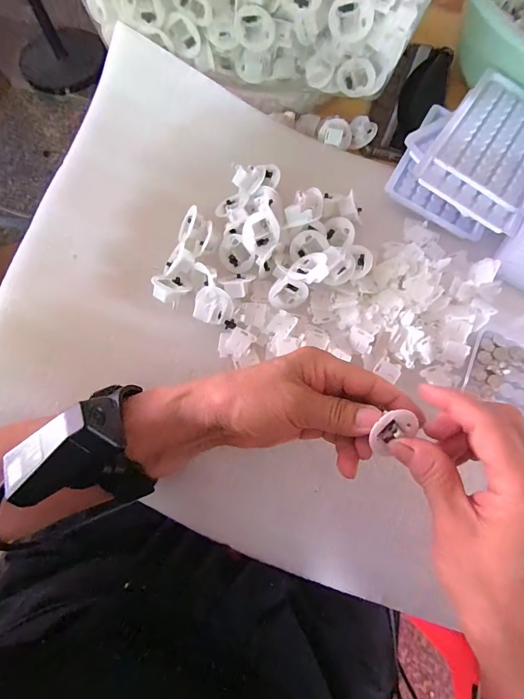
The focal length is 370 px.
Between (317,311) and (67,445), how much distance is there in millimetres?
207

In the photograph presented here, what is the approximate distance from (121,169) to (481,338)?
1.114 feet

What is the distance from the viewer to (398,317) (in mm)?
299

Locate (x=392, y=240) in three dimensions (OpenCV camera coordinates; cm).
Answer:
(12.1, -10.1, 33.8)

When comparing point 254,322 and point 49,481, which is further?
point 254,322

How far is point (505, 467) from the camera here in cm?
17.7

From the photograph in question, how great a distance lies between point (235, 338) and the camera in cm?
30.3

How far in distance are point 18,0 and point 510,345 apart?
5.958ft

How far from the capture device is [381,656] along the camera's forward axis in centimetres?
39.9

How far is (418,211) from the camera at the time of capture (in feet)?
1.121

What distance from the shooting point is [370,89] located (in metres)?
0.325

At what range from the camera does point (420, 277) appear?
0.305m

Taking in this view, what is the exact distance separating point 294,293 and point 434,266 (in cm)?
12.5

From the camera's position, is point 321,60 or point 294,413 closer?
point 294,413

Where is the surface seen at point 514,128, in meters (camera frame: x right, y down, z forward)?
(0.230, -0.201, 0.330)

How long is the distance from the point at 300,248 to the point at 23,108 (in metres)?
1.564

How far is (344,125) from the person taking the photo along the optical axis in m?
0.363

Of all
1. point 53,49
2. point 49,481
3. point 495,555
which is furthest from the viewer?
point 53,49

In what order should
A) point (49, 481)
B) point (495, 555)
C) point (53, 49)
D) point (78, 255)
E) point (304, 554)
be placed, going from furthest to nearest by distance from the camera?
point (53, 49)
point (78, 255)
point (304, 554)
point (49, 481)
point (495, 555)

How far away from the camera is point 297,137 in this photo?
0.364 metres

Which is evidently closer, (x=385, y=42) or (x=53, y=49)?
(x=385, y=42)

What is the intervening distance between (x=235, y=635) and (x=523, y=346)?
1.182 feet

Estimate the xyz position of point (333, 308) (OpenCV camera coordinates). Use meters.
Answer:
(0.061, -0.035, 0.311)
